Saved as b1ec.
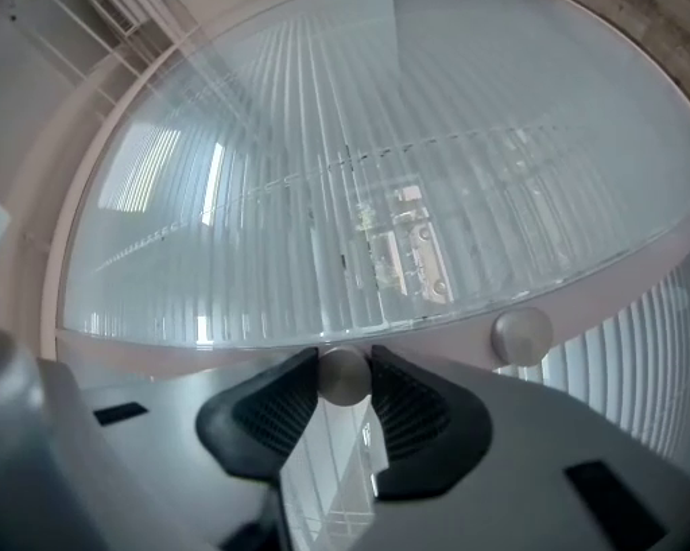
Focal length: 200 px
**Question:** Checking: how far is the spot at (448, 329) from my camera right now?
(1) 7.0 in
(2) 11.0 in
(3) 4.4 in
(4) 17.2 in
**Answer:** 3

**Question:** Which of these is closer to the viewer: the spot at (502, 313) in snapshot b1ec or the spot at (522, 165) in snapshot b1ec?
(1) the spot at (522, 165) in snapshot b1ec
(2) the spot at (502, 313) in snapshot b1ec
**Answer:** 2

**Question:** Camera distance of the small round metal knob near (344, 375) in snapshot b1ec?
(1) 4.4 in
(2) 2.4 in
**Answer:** 1

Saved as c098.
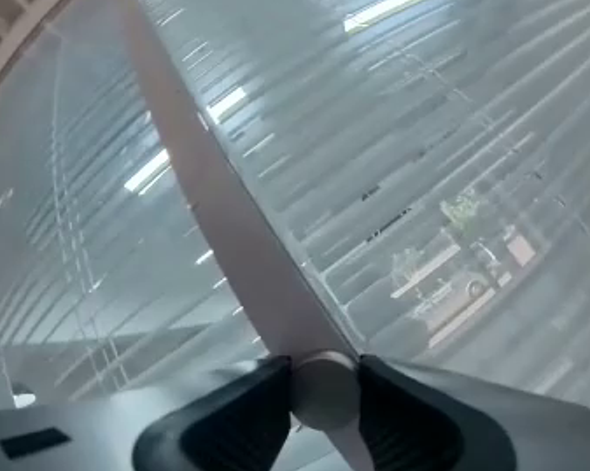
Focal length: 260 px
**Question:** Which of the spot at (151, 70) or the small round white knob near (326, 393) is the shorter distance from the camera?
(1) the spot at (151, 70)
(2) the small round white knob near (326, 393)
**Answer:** 2

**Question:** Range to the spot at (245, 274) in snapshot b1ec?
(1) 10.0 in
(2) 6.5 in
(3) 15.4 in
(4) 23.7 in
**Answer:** 2

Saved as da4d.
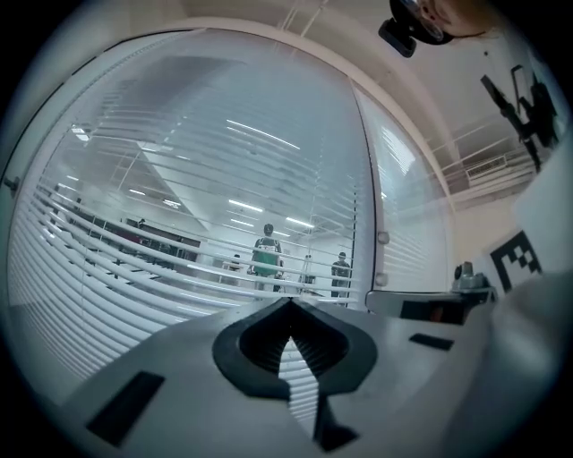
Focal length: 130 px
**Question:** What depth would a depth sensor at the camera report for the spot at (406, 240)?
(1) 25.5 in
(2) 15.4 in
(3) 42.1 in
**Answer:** 2

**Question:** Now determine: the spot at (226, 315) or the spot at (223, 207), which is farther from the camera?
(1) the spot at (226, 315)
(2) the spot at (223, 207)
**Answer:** 2

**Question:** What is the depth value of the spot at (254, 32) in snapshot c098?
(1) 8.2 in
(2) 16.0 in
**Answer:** 1

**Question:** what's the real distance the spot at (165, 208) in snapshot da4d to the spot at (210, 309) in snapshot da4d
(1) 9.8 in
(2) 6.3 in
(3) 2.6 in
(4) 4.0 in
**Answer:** 2

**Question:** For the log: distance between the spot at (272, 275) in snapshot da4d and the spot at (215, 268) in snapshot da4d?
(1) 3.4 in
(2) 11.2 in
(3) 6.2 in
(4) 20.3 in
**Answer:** 1

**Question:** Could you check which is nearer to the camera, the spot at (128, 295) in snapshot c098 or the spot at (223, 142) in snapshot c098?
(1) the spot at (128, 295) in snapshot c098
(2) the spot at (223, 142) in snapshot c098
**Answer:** 2

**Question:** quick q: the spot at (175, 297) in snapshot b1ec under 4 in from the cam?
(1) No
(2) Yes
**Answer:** 1

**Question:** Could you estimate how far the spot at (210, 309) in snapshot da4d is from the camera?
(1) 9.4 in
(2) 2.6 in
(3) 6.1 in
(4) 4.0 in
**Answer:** 3

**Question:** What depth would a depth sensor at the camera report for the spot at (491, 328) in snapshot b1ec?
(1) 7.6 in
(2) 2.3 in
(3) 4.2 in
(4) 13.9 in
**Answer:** 3

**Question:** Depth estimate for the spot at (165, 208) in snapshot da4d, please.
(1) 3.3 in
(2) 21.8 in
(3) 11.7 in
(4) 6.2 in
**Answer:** 4

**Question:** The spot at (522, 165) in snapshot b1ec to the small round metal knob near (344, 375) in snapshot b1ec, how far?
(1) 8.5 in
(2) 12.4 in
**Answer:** 1

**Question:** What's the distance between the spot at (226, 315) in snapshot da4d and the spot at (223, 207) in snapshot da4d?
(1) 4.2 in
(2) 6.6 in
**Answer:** 2

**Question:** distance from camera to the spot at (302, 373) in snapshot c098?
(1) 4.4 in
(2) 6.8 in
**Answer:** 1

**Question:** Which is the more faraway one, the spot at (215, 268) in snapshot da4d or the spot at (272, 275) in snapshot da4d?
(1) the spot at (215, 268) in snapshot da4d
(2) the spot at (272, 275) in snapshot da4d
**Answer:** 2

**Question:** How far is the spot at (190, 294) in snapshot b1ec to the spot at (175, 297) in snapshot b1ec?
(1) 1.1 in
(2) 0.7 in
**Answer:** 1

